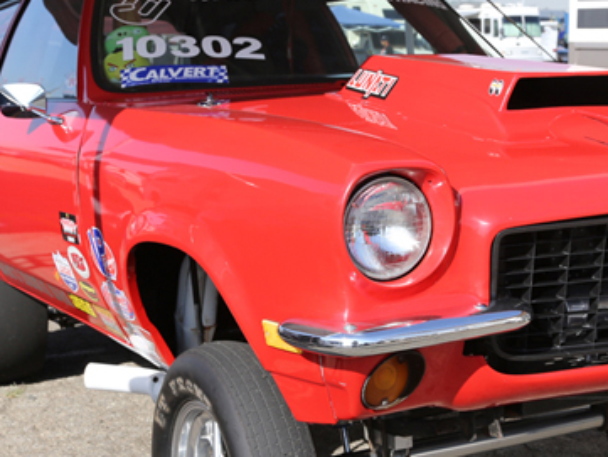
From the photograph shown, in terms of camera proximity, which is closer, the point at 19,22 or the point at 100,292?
the point at 100,292

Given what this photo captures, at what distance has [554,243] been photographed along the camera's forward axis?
8.23 ft

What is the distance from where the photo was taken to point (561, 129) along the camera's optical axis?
2922 millimetres

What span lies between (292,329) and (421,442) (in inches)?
25.7

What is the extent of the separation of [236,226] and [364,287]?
42cm

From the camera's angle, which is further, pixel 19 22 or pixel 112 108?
pixel 19 22

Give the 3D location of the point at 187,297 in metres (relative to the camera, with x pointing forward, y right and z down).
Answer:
(3.37, -0.36, 0.22)

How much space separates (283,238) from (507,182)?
0.54 m

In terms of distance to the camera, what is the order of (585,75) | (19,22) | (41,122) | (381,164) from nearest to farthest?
(381,164) → (585,75) → (41,122) → (19,22)

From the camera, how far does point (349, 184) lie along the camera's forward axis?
2.34 m

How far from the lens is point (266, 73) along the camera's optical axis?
391 cm

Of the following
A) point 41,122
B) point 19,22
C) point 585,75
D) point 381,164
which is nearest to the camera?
point 381,164

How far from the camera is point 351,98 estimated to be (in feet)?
11.6

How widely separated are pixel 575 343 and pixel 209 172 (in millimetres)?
1012

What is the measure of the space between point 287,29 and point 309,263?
71.4 inches

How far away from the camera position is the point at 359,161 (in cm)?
238

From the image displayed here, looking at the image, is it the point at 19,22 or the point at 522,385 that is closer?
the point at 522,385

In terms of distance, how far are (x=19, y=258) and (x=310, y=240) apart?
7.27 feet

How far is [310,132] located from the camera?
8.97 feet

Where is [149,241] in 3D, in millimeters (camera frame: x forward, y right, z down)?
(3152, -445, 40)

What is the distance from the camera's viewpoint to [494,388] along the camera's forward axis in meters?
2.51

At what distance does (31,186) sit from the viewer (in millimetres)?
3968

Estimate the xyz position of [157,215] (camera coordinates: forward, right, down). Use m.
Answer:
(2.99, -0.40, -0.04)
